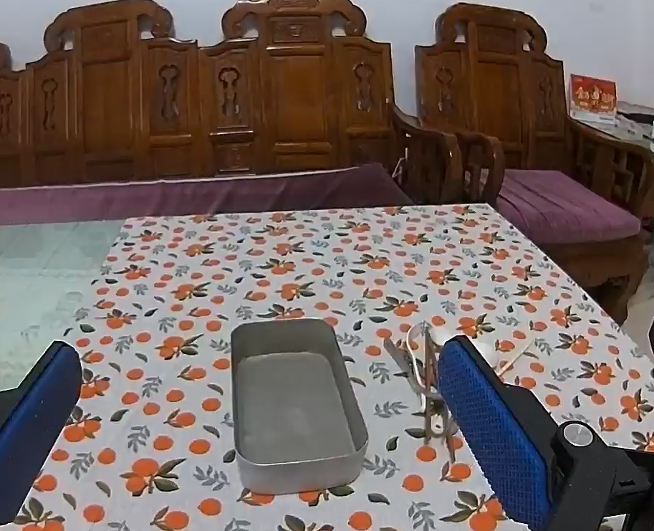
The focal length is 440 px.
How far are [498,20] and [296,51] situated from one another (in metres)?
0.85

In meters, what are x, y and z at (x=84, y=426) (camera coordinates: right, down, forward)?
(-0.265, 0.190, 0.420)

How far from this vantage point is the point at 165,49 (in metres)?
1.38

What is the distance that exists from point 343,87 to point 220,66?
452 mm

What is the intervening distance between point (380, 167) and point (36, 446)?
154.3cm

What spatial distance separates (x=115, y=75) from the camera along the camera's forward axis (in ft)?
4.50

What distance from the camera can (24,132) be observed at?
1362 mm

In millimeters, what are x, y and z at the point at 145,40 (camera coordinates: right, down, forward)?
(-646, -816, 1351)

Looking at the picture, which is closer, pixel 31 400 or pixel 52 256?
pixel 31 400

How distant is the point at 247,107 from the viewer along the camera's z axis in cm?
147.8

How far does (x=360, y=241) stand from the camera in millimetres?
846

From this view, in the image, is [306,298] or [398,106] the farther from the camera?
[398,106]

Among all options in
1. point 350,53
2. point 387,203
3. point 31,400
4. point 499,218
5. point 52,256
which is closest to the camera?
point 31,400

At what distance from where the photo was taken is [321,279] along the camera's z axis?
726 millimetres

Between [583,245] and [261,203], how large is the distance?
3.259ft

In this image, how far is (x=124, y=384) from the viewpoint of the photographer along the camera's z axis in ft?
1.60

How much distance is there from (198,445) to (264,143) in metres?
1.26

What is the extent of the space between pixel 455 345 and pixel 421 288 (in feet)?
1.99

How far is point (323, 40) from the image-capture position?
57.00 inches

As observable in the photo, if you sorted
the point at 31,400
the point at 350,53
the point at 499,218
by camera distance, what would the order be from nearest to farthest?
the point at 31,400
the point at 499,218
the point at 350,53

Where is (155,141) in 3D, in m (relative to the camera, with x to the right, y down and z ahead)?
(-0.611, -0.443, 1.453)

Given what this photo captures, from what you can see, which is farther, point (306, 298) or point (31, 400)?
point (306, 298)

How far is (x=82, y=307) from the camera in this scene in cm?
61.3
